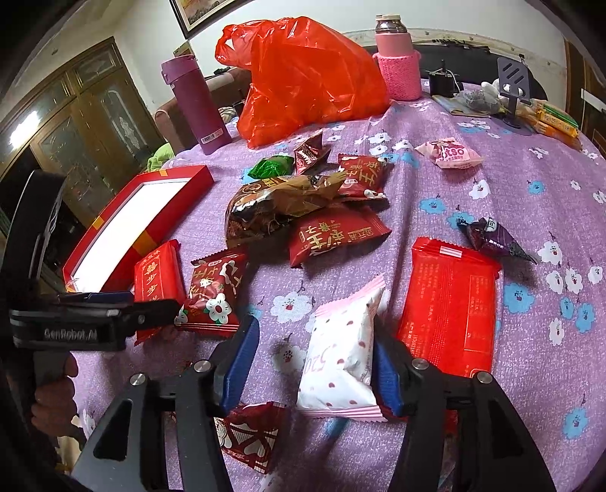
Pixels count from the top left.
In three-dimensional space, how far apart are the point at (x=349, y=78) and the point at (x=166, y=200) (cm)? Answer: 33.5 cm
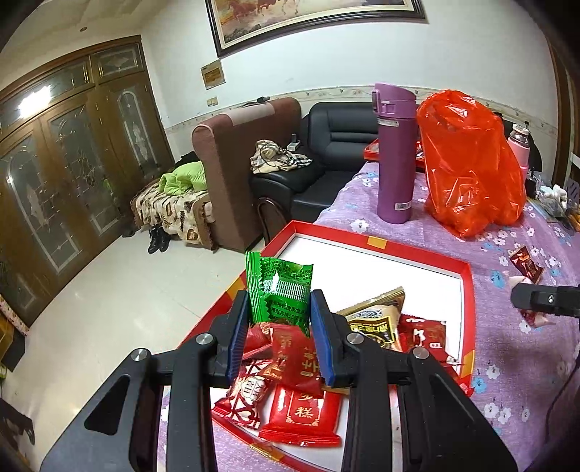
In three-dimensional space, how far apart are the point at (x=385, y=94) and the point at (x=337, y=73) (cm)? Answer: 159.5 cm
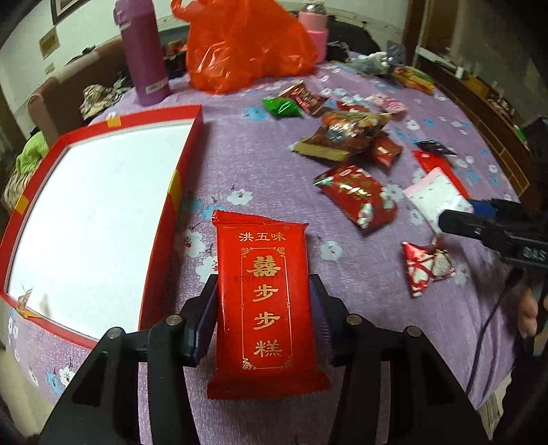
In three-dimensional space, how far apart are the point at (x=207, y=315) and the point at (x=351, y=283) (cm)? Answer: 10.0 cm
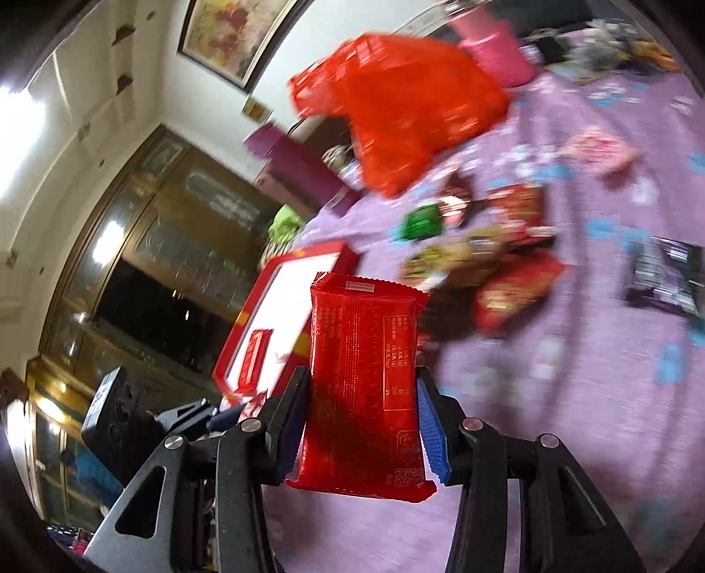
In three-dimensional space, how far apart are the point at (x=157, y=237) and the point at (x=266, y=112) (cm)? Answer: 187.5 cm
